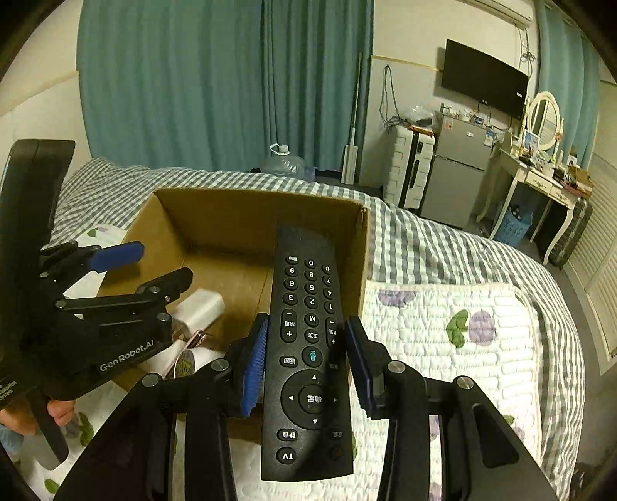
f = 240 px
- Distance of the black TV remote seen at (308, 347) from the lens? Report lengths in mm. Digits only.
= 107
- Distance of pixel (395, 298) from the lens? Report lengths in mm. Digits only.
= 260
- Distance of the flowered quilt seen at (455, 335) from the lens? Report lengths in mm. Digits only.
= 218
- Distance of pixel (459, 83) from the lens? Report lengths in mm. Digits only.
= 1114
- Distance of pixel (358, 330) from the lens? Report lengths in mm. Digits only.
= 103
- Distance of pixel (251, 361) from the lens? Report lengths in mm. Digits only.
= 81
